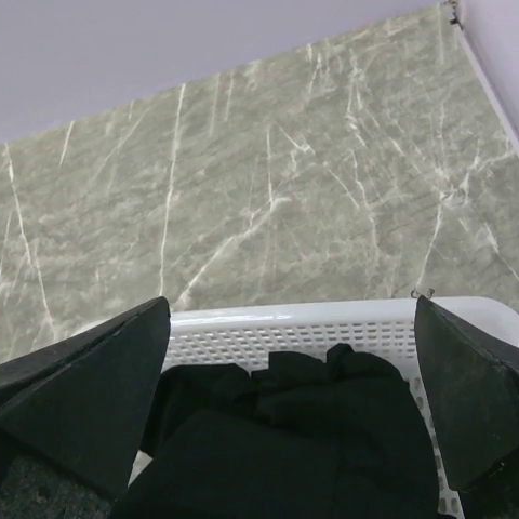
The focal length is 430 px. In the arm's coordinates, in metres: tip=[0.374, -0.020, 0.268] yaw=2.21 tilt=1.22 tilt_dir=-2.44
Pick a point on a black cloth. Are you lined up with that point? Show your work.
Black cloth: at (304, 437)
Spot straight below the gripper: (341, 364)
Gap right in the image ≈ -0.027 m
Gap up in the image ≈ -0.053 m
Image right, in the arm's axes = (cos(yaw), sin(yaw)) = (cos(2.21), sin(2.21)) = (-0.597, 0.803)
Image up, in the arm's axes = (-sin(yaw), cos(yaw)) = (-0.803, -0.597)
Move = gap right * image right + gap up * image up = -0.027 * (-0.597, 0.803) + (-0.053) * (-0.803, -0.597) = (0.059, 0.010) m
Target = tip + move = (0.374, -0.020) + (0.059, 0.010) = (0.433, -0.010) m
Distance to move = sqrt(0.059^2 + 0.010^2) = 0.060 m
Lined up (within 0.02 m)? 0.060 >= 0.02, so no
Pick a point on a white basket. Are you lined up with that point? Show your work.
White basket: at (229, 335)
Spot straight below the gripper: (341, 364)
Gap right in the image ≈ -0.085 m
Gap up in the image ≈ 0.021 m
Image right, in the arm's axes = (cos(yaw), sin(yaw)) = (cos(2.21), sin(2.21)) = (-0.597, 0.803)
Image up, in the arm's axes = (-sin(yaw), cos(yaw)) = (-0.803, -0.597)
Move = gap right * image right + gap up * image up = -0.085 * (-0.597, 0.803) + 0.021 * (-0.803, -0.597) = (0.034, -0.081) m
Target = tip + move = (0.374, -0.020) + (0.034, -0.081) = (0.408, -0.101) m
Distance to move = sqrt(0.034^2 + (-0.081)^2) = 0.088 m
Lined up (within 0.02 m)? 0.088 >= 0.02, so no
